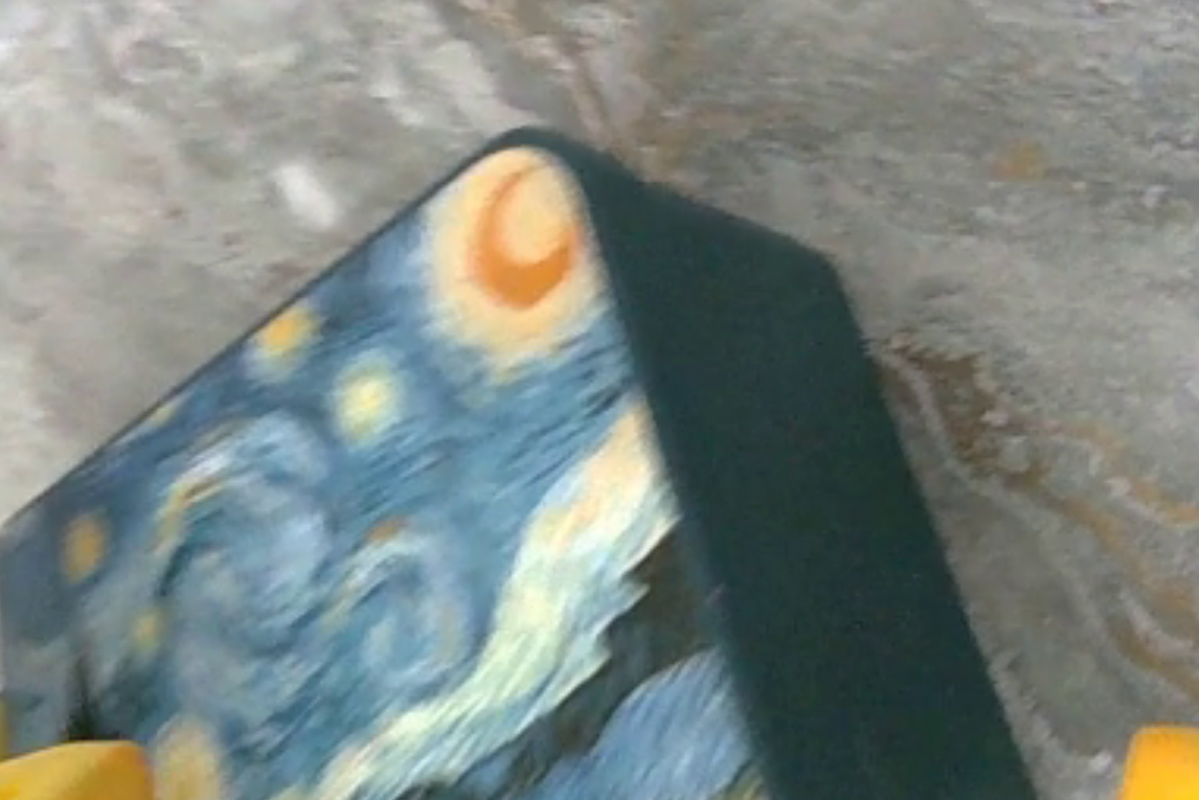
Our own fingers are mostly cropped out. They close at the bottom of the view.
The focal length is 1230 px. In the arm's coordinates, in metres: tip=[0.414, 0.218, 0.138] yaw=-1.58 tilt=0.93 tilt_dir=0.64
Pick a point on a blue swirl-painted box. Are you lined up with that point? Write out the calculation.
Blue swirl-painted box: pixel (393, 616)
Going straight down, the gripper lands at: (1136, 717)
Offset right in the picture ≈ -0.079 m
Offset up in the picture ≈ 0.016 m
Picture right, in the arm's axes = (cos(yaw), sin(yaw)) = (cos(-1.58), sin(-1.58)) = (-0.009, -1.000)
Picture up, in the arm's axes = (-sin(yaw), cos(yaw)) = (1.000, -0.009)
Move = offset right × picture right + offset up × picture up = -0.079 × (-0.009, -1.000) + 0.016 × (1.000, -0.009) = (0.017, 0.079) m
New position = tip + move = (0.414, 0.218) + (0.017, 0.079) = (0.431, 0.297) m
Distance to move = √(0.017² + 0.079²) = 0.081 m
Lined up (within 0.02 m)? 0.081 ≥ 0.02, so no
